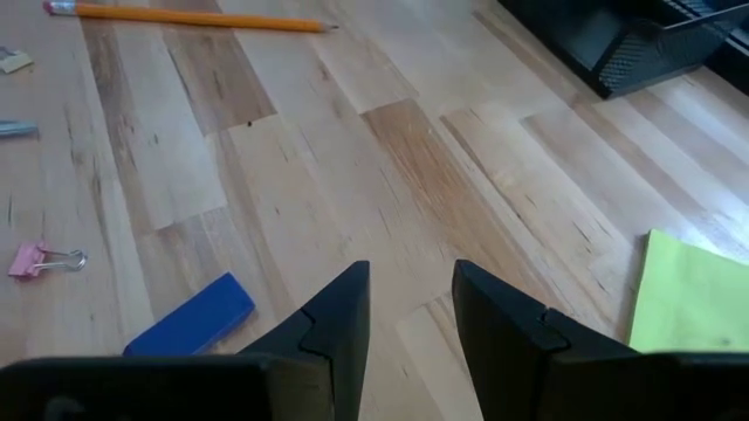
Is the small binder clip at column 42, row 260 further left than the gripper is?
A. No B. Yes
B
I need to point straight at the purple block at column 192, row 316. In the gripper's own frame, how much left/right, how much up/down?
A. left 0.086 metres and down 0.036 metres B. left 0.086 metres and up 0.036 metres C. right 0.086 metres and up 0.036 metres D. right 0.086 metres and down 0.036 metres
A
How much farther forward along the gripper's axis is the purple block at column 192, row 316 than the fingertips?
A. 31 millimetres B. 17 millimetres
A
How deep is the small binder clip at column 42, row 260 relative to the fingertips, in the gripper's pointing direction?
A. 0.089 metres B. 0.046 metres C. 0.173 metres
B
